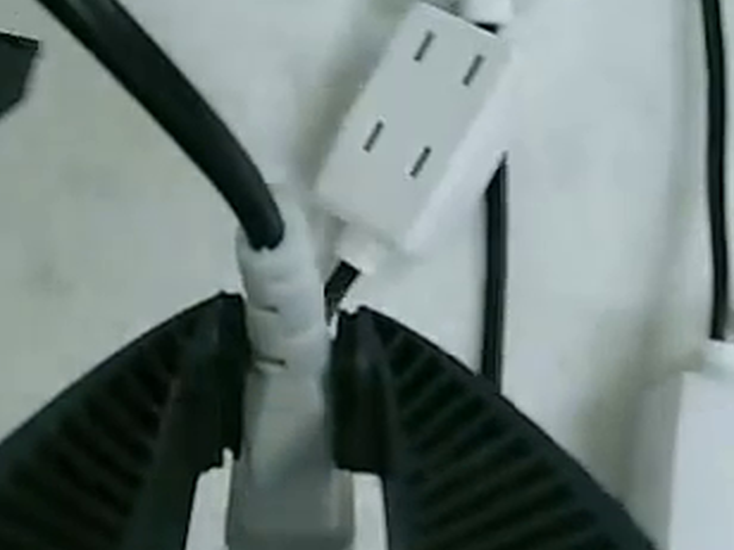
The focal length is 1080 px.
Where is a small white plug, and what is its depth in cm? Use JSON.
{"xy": [411, 165], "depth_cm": 22.8}
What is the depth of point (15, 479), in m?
0.099
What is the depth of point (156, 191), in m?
0.251
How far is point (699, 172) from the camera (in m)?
0.238
